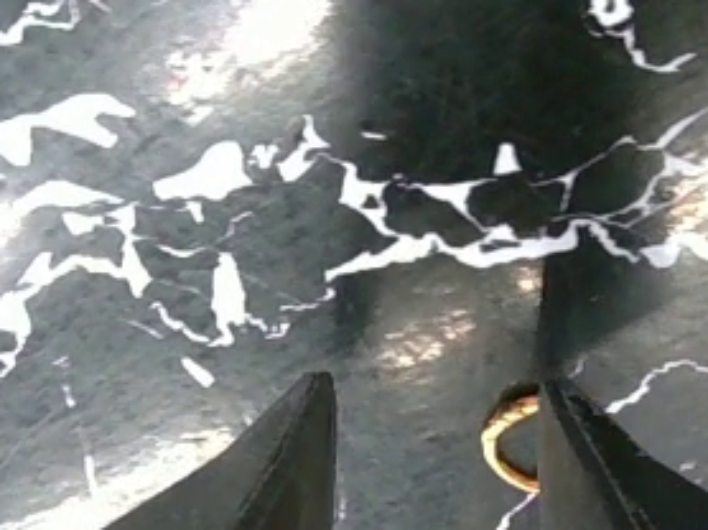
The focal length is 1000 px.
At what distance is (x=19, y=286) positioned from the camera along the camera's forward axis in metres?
0.16

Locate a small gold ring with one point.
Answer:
[505,439]

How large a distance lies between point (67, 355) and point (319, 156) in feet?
0.19

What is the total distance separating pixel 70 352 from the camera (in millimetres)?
166

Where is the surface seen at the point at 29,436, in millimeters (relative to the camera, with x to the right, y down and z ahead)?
(-56, 30, 177)

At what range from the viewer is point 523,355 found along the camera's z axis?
0.15 meters

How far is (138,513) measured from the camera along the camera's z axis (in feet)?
0.32

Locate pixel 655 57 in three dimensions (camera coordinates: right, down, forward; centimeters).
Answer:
(3.9, -2.7, 12.5)

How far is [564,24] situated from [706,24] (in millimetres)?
18

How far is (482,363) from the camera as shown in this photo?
15.5 centimetres

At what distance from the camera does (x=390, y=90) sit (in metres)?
0.13

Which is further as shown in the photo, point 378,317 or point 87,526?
point 87,526

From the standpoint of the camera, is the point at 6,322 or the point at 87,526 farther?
the point at 87,526

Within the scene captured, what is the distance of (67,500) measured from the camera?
0.18m

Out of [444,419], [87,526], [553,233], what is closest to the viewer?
[553,233]

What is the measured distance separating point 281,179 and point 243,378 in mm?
37

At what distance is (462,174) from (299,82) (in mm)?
25

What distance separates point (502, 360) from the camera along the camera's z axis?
154mm
